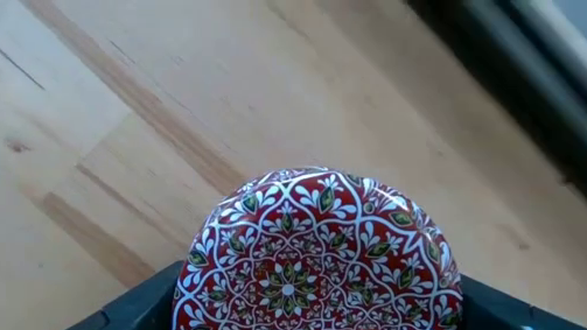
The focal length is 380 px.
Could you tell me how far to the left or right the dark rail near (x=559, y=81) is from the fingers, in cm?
9.2 centimetres to the right
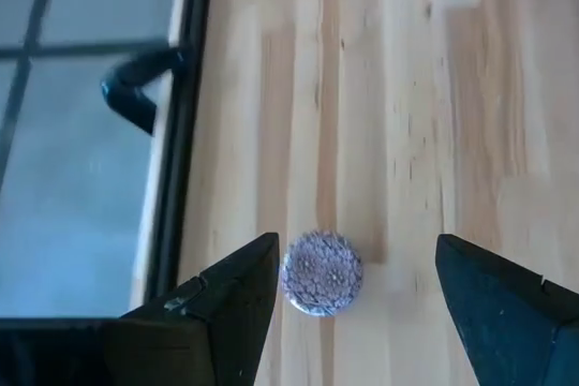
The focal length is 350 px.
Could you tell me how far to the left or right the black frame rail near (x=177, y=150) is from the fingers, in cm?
15.4 centimetres to the left
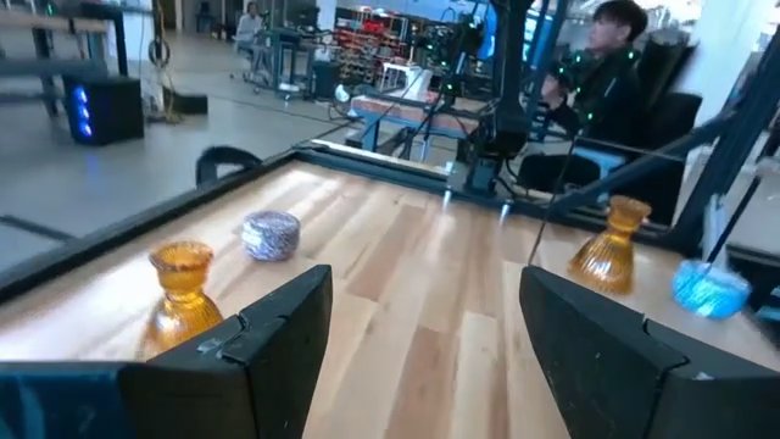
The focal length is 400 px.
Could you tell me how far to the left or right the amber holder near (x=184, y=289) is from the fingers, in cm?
15.3 centimetres to the left
